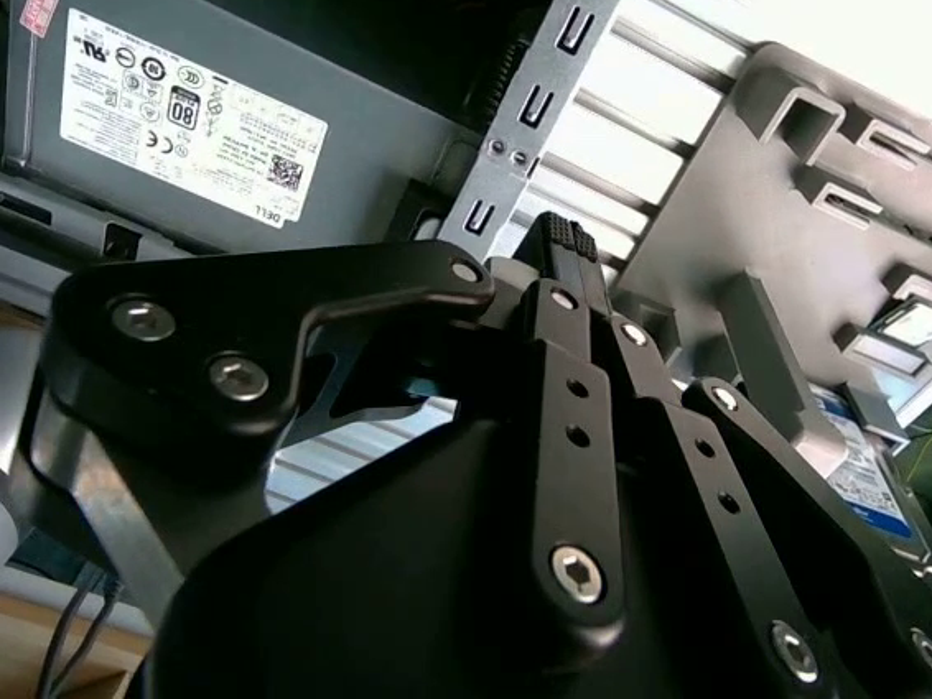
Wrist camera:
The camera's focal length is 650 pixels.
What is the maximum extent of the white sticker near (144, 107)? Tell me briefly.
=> Approximately 7.7 centimeters.
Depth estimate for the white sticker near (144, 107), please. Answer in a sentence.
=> It's roughly 19.8 centimeters from the lens.
